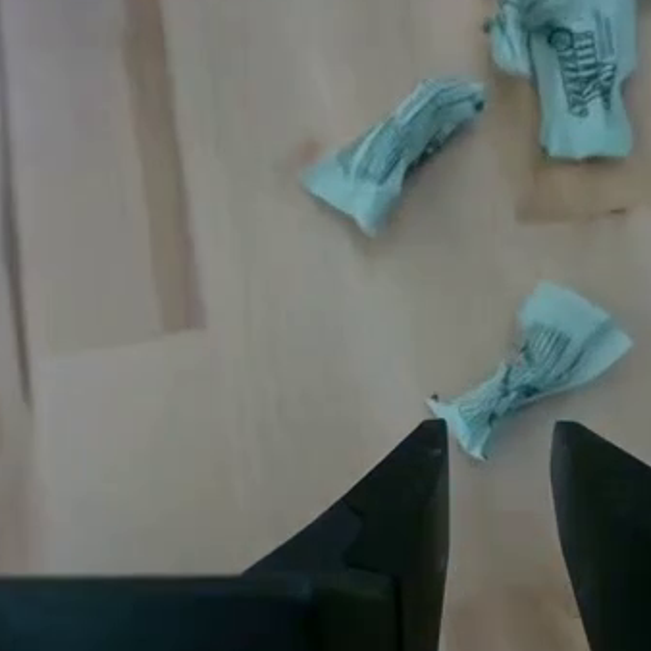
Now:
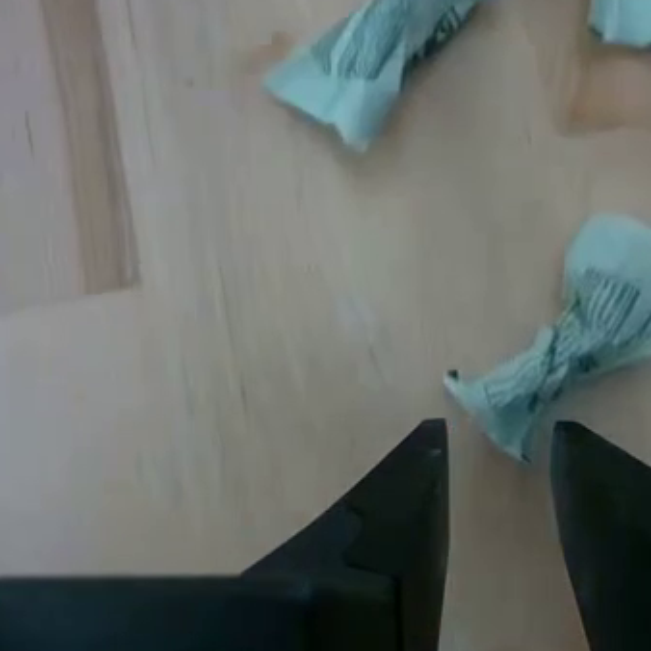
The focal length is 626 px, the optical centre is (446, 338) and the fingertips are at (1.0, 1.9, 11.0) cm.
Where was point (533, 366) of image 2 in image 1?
[492, 391]
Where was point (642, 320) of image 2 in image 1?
[570, 361]
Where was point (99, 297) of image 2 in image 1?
[175, 334]
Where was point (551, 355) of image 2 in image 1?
[505, 383]
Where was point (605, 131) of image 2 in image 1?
[549, 222]
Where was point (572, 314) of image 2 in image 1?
[521, 355]
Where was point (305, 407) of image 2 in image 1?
[326, 422]
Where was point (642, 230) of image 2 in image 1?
[572, 295]
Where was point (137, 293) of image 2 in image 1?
[204, 333]
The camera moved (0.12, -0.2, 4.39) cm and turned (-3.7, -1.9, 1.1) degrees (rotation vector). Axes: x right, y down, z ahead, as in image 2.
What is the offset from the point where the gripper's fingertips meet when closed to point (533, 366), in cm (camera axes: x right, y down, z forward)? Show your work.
In image 1: (492, 391)
Lens distortion: small
With the camera's turn undone = (492, 391) rotated by (3.7, 1.9, -1.1) degrees = (513, 349)
Disparity in x = 513 - 533 = -20 px
Pixels from centre = 513 - 446 = 67 px
Depth = (focal length * move right - pixels from centre * move ahead) / disparity = (626 * 0.12 - 67 * 4.39) / (-20) = (75.12 - 294.13) / (-20) = -219.01 / (-20) = 11.0 cm
Right of the camera = (x - centre x) * depth / focal length = (533 - 446) * 11.0 / 626 = 1.5 cm
Down from the camera = (y - centre y) * depth / focal length = (366 - 338) * 11.0 / 626 = 0.5 cm
From the fingertips = (right, down, depth) - fingertips = (1.5, 0.5, 11.0) - (1.0, 1.9, 11.0) = (0.5, -1.4, 0.0) cm
Between the fingers? maybe
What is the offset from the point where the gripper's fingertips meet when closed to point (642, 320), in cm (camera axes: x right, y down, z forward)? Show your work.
In image 1: (570, 361)
Lens distortion: small
With the camera's turn undone = (570, 361) rotated by (3.7, 1.9, -1.1) degrees = (592, 318)
Disparity in x = 592 - 642 = -50 px
Pixels from centre = 592 - 446 = 146 px
Depth = (focal length * move right - pixels from centre * move ahead) / disparity = (626 * 0.12 - 146 * 4.39) / (-50) = (75.12 - 640.94) / (-50) = -565.82 / (-50) = 11.3 cm
Right of the camera = (x - centre x) * depth / focal length = (642 - 446) * 11.3 / 626 = 3.5 cm
Down from the camera = (y - centre y) * depth / focal length = (320 - 338) * 11.3 / 626 = -0.3 cm
From the fingertips = (right, down, depth) - fingertips = (3.5, -0.3, 11.3) - (1.0, 1.9, 11.0) = (2.5, -2.2, 0.3) cm
Between the fingers? no
